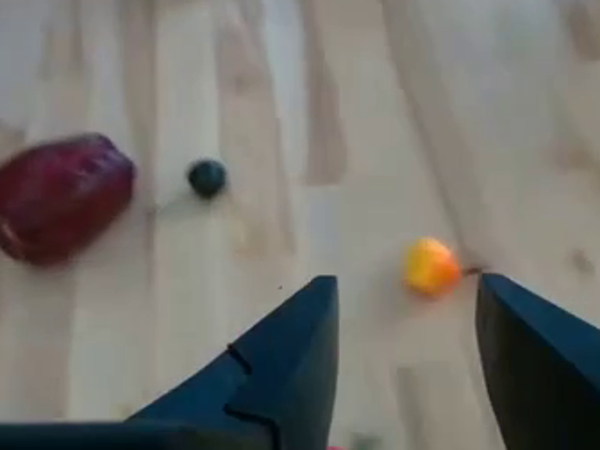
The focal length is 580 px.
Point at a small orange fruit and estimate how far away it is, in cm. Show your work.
Pixel: (433, 272)
Opposite edges: (411, 249), (449, 287)
Apparent span = √((449 - 411)² + (287 - 249)²) = 54 px
True span ≈ 3.1 cm
Depth = focal length · true span / apparent span = 580 · 3.1 / 54 = 33.3 cm
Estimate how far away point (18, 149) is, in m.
0.398
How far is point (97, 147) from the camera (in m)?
0.342
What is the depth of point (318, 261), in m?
0.355
